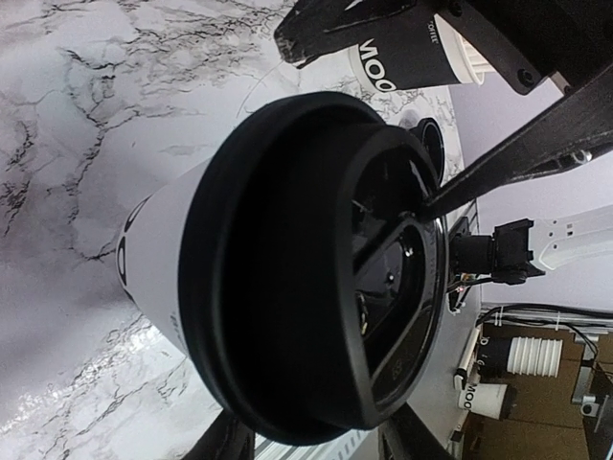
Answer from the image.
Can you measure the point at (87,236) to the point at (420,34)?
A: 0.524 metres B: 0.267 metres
B
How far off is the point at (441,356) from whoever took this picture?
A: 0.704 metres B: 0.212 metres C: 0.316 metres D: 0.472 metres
D
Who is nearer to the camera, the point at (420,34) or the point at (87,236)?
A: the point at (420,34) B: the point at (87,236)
B
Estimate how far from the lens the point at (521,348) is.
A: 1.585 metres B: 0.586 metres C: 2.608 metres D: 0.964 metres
B
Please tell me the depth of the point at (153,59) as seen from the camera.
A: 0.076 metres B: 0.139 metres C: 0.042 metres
B
